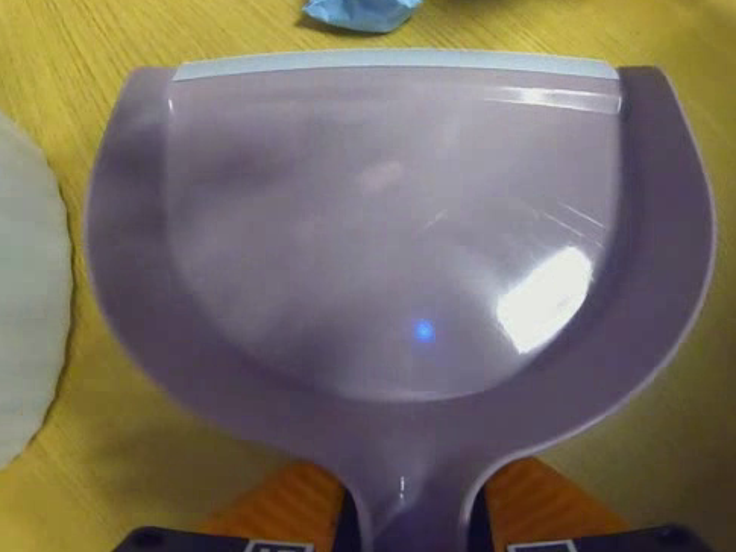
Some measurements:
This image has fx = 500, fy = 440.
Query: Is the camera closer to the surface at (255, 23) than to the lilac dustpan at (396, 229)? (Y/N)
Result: N
